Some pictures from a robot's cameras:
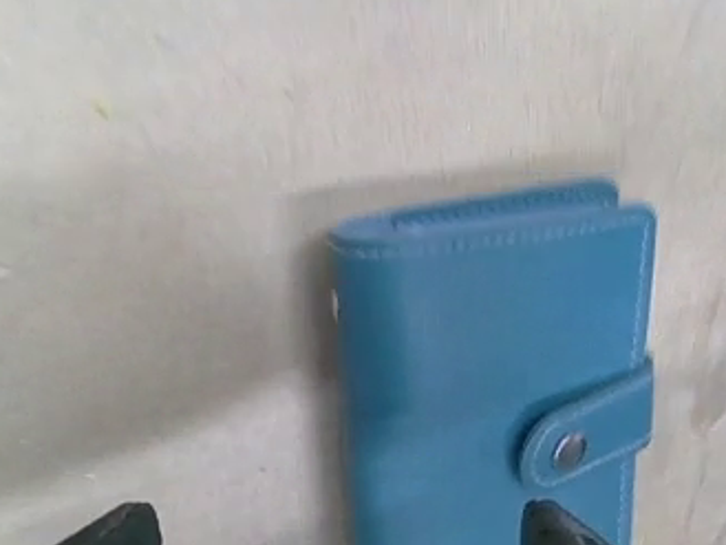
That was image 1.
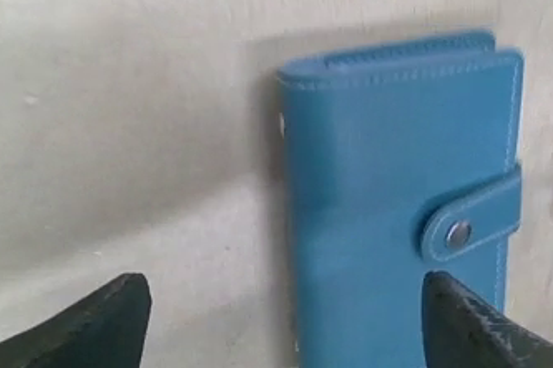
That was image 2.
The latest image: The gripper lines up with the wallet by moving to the right.
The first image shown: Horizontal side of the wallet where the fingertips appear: left
